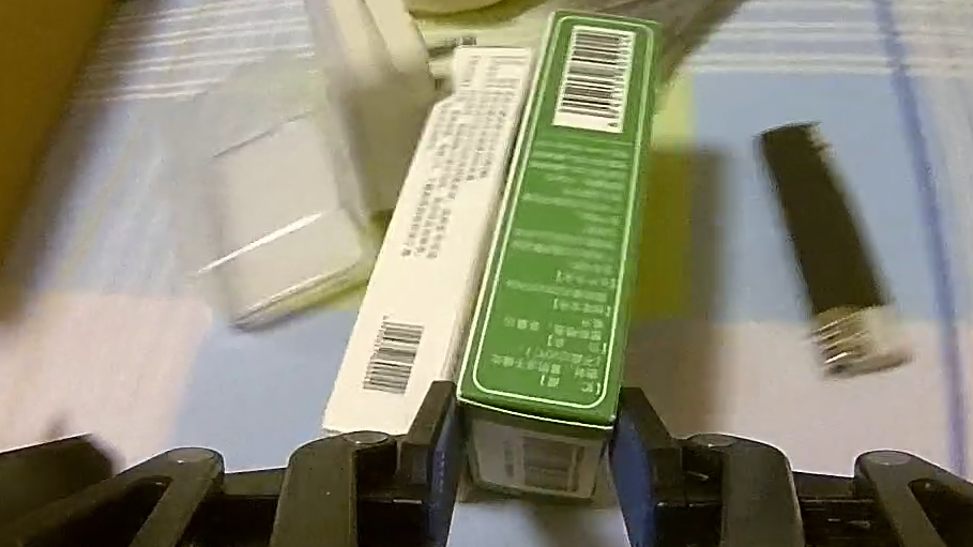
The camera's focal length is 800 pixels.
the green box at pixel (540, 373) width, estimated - 2.7cm.
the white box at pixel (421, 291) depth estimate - 16.7cm.
